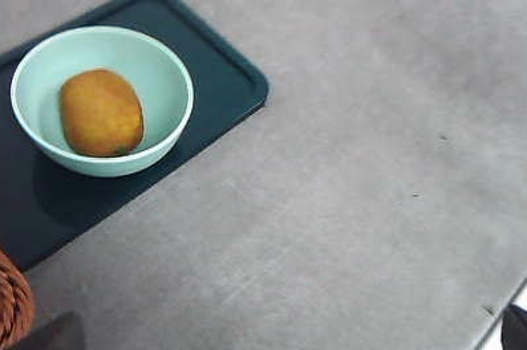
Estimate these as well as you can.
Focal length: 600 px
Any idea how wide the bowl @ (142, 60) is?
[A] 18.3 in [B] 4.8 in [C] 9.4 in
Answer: [B]
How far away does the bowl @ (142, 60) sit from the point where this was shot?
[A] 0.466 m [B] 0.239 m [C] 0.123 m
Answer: [A]
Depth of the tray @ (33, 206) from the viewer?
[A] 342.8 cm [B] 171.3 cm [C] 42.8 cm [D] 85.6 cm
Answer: [C]
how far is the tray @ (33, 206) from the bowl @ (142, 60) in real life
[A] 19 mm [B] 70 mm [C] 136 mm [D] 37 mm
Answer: [C]
